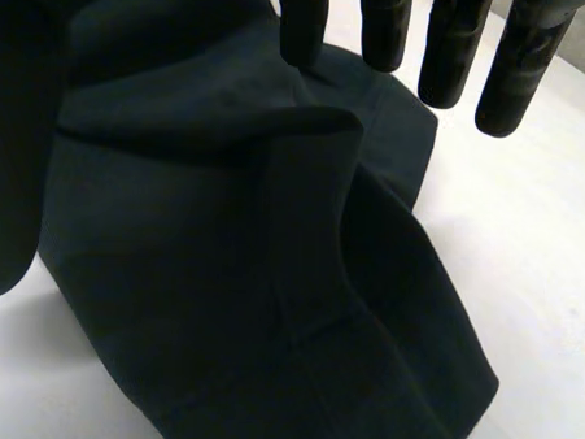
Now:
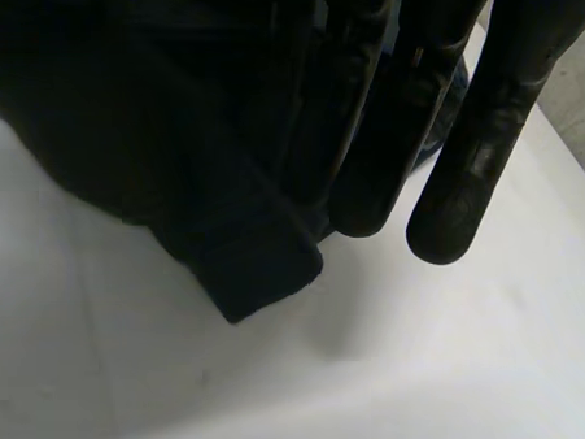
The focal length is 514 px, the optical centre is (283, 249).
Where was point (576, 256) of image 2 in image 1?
out of view
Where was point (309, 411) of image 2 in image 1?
out of view
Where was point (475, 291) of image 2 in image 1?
out of view
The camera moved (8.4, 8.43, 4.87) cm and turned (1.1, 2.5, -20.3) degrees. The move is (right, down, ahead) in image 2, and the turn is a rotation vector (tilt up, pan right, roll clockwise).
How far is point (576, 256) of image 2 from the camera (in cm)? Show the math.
In image 1: out of view, so can't triangulate
Depth by eye ~ 43.5 cm
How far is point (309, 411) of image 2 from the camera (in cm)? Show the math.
In image 1: out of view, so can't triangulate
Depth by eye ~ 25.8 cm
